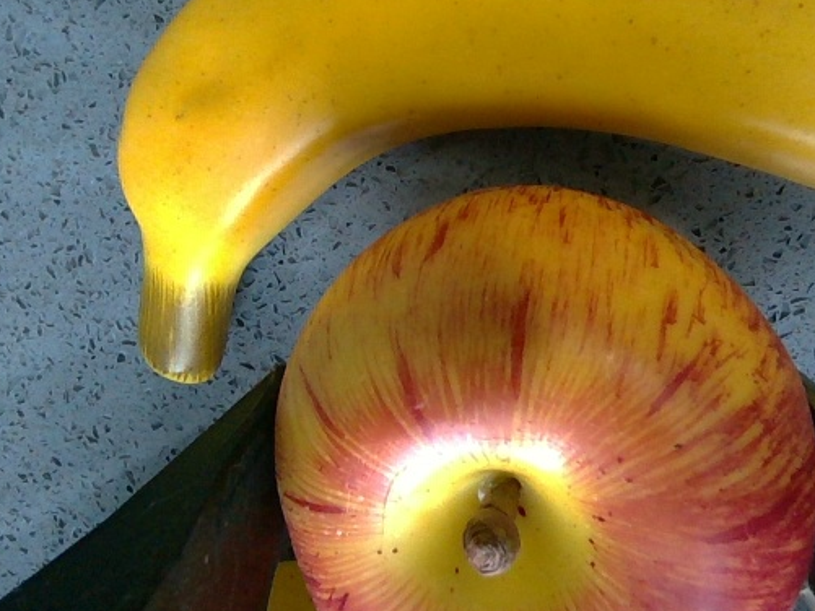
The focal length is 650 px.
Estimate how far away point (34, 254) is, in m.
0.166
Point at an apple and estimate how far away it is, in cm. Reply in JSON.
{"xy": [545, 429], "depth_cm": 6.7}
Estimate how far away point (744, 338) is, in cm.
7.2
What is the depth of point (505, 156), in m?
0.132
